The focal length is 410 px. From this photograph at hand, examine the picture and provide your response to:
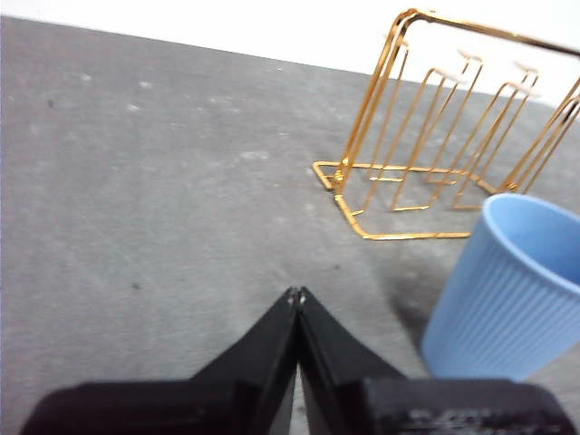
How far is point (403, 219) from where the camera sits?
40.7 centimetres

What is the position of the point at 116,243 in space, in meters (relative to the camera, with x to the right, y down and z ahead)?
(-0.122, 0.017, 0.278)

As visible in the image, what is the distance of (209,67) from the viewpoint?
606mm

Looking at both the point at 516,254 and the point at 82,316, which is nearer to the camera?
the point at 516,254

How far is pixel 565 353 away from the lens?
1.020 feet

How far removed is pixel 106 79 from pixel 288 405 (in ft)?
1.561

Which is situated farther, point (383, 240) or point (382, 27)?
point (382, 27)

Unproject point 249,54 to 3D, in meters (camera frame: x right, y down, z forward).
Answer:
(-0.083, -0.288, 0.728)

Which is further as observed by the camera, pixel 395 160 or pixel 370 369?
pixel 395 160

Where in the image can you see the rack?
(444, 127)

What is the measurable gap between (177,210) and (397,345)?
191 millimetres

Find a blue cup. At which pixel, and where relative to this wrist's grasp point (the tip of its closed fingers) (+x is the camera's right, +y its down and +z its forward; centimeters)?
(512, 294), offset (10.6, 1.1, 7.0)

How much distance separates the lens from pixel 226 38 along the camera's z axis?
69.9 centimetres

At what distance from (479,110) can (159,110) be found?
636mm

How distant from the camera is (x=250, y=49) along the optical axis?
2.374 ft

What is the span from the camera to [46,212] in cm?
28.4

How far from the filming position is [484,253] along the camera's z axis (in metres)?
0.214

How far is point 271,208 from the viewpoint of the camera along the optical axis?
0.360 metres

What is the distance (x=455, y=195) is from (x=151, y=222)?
1.127 feet
